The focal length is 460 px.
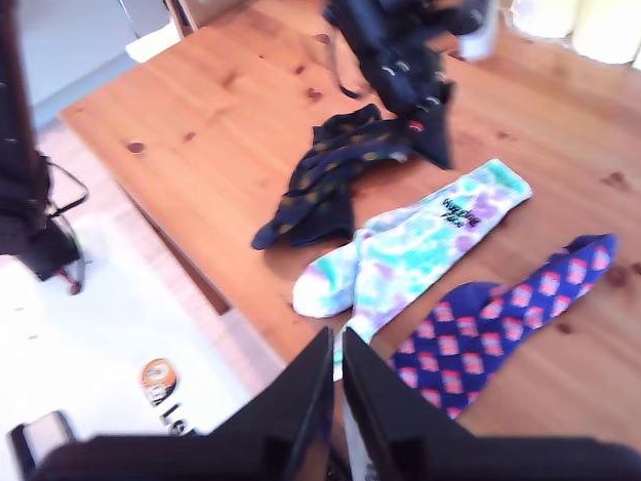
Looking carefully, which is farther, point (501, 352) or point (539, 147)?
point (539, 147)

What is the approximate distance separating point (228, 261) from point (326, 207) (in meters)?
0.138

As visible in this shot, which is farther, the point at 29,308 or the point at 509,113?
the point at 509,113

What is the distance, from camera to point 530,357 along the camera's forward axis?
0.446 metres

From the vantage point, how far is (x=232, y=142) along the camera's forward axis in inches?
27.55

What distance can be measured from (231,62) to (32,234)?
463 millimetres

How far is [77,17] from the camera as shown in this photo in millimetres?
2238

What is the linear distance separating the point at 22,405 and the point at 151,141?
16.21 inches

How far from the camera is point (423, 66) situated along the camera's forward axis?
0.405 meters

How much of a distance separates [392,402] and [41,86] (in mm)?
2701

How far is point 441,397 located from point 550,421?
0.096 meters

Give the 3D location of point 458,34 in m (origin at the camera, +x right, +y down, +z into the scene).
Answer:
(0.110, -0.163, 0.369)

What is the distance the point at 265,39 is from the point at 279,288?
52.5cm

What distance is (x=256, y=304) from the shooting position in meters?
0.530

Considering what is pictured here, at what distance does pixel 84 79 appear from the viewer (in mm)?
2410

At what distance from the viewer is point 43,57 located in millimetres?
2231

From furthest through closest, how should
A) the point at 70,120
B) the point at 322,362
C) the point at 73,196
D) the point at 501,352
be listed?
the point at 70,120, the point at 73,196, the point at 501,352, the point at 322,362

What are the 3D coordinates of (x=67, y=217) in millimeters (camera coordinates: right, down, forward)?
(-338, -30, 630)

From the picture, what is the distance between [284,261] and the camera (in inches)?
22.02

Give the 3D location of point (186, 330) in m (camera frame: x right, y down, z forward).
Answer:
(-0.146, 0.098, 0.508)

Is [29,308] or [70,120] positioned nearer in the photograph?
[29,308]

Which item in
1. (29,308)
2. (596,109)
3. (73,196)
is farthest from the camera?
(73,196)

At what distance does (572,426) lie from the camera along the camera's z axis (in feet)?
1.331
